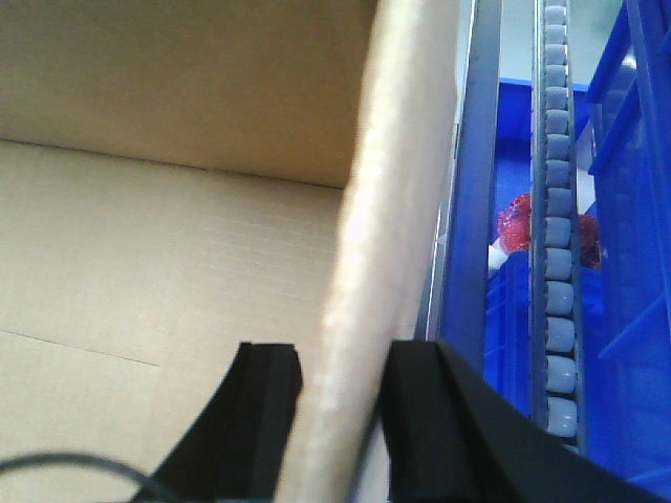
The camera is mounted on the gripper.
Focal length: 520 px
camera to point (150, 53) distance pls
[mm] 211 millimeters
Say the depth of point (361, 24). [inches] 6 inches
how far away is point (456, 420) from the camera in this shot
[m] 0.09 meters
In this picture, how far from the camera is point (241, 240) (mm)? 326 millimeters
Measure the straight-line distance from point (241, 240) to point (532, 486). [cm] 28 centimeters
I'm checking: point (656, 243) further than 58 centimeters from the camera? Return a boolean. False
